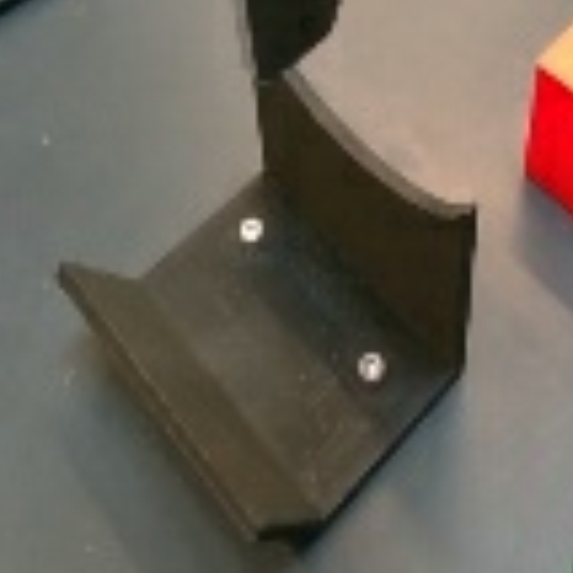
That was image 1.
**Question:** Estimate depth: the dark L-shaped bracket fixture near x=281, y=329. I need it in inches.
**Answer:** ~13.7 inches

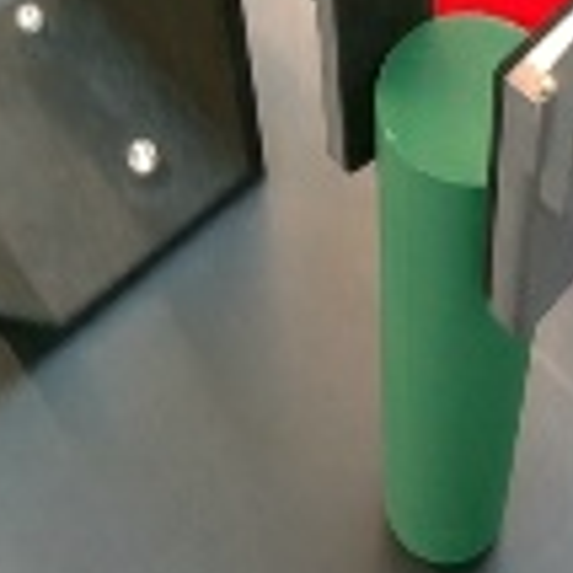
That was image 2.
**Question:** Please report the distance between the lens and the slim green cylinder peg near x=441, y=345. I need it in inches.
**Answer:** ~6.5 inches

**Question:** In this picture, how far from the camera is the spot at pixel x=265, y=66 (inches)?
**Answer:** ~12.4 inches

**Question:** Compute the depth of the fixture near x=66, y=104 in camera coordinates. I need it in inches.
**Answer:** ~12.1 inches

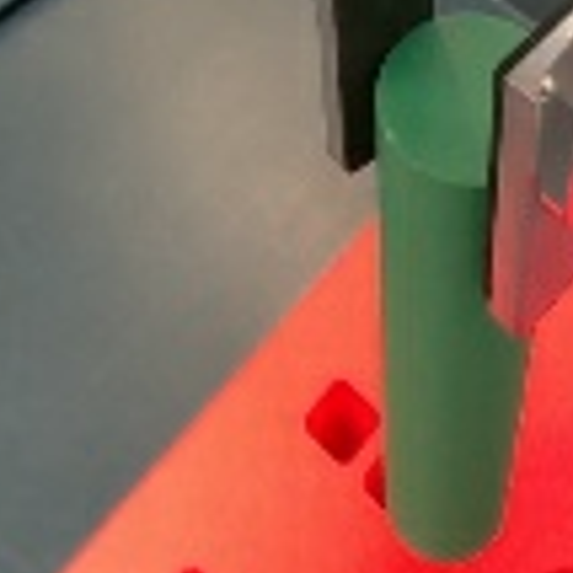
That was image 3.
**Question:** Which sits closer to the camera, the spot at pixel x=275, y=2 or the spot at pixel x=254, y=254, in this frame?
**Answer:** the spot at pixel x=254, y=254

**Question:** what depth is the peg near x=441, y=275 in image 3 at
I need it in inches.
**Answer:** ~5.8 inches

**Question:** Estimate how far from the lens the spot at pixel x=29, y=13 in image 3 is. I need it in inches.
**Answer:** ~17.8 inches

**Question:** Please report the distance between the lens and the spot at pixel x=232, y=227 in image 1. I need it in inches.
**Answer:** ~14.8 inches

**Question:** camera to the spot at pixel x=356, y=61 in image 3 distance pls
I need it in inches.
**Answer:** ~5.8 inches

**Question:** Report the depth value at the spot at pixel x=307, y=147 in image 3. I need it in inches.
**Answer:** ~15.3 inches

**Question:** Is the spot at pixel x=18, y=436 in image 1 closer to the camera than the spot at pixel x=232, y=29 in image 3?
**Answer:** yes

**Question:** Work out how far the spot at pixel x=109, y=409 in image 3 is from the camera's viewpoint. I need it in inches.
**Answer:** ~13.1 inches

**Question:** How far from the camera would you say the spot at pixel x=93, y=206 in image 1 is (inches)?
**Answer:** ~15.8 inches

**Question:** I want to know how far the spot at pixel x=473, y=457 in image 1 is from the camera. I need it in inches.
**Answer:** ~12.5 inches

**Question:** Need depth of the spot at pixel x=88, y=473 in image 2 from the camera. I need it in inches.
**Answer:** ~9.4 inches

